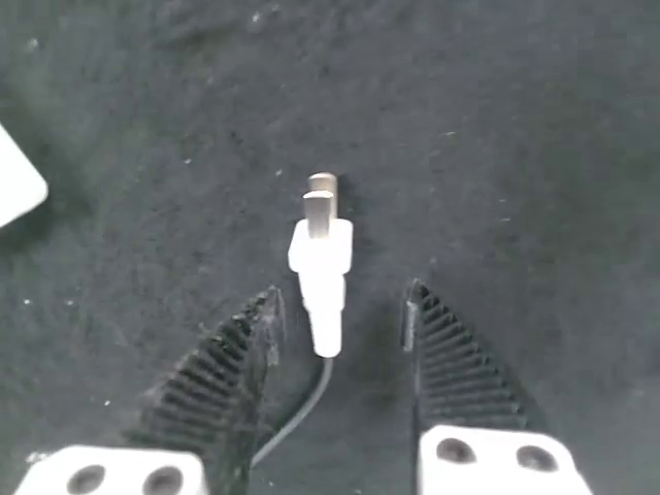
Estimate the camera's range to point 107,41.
11.0 cm
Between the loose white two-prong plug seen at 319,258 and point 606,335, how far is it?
10.8 cm
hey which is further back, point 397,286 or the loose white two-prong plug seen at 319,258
point 397,286
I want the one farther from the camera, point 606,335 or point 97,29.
point 606,335
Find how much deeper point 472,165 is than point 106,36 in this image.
2.3 cm
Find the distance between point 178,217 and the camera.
12.5 cm
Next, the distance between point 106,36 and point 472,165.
10.0 cm
